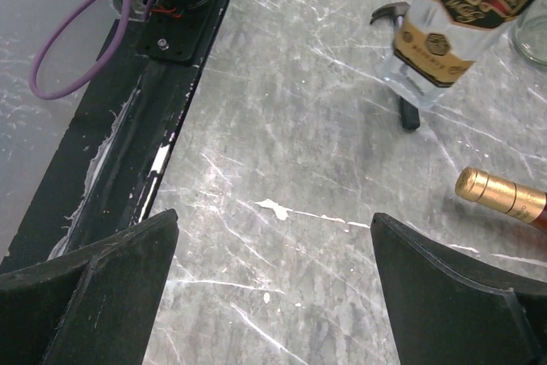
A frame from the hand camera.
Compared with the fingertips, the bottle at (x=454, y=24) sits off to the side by 12.1 cm right.
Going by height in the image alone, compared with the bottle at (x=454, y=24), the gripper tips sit lower.
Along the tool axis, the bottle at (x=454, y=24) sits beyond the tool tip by 14.4 cm.
